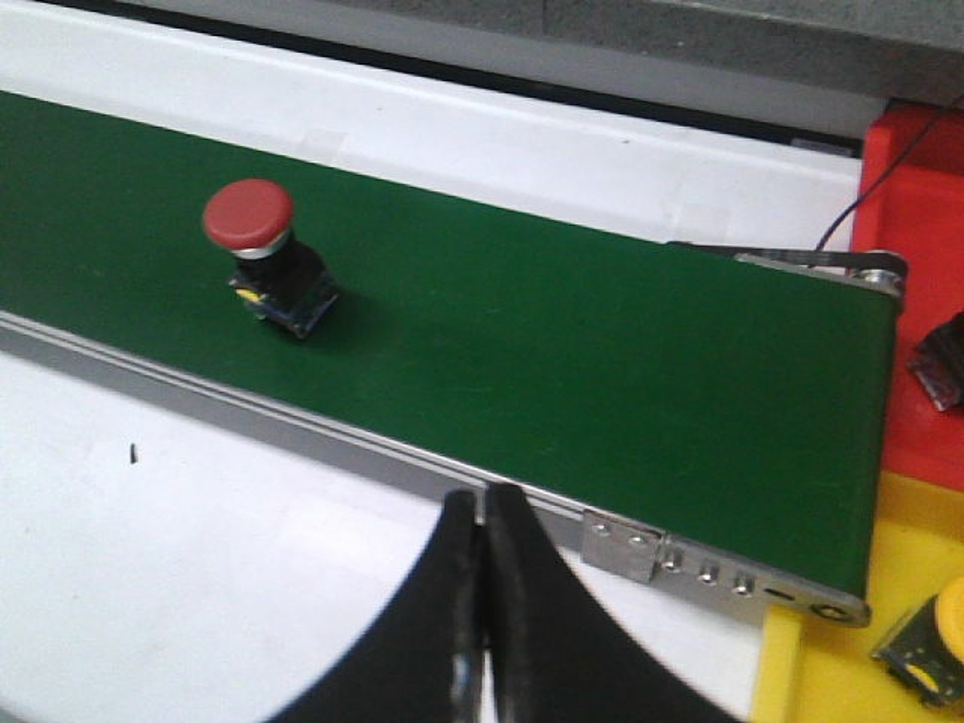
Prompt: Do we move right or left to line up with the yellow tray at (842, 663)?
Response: right

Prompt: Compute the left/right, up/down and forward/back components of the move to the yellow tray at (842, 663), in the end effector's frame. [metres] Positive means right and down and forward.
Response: (0.158, 0.178, 0.164)

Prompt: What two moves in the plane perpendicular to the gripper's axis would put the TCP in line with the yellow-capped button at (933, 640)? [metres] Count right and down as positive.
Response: (0.174, 0.140)

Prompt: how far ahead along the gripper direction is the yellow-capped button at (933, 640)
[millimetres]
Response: 136

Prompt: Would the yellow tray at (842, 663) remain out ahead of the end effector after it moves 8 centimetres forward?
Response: yes

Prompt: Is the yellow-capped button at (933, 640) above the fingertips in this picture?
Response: no

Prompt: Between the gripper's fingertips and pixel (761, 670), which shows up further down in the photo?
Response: pixel (761, 670)

